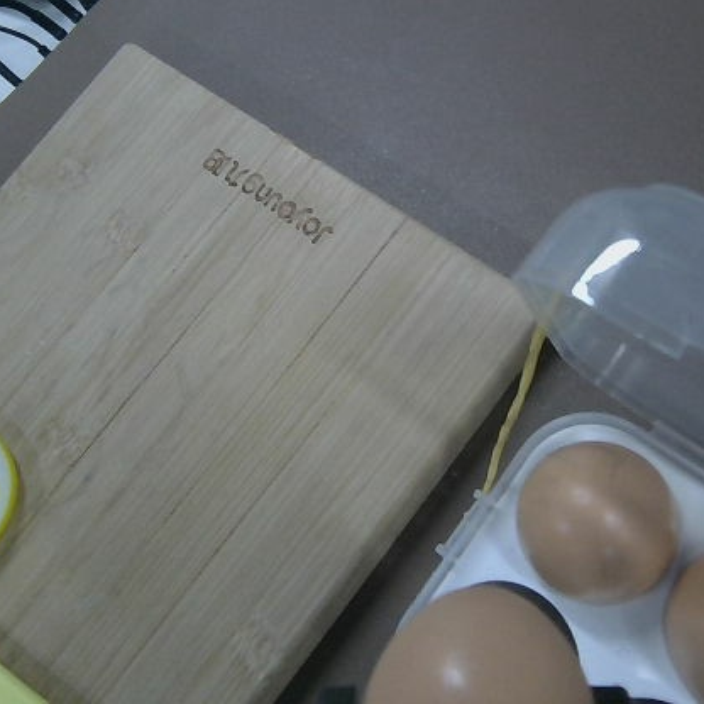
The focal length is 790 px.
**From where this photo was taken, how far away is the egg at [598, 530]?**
7.7 inches

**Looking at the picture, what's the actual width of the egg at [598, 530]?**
1.6 inches

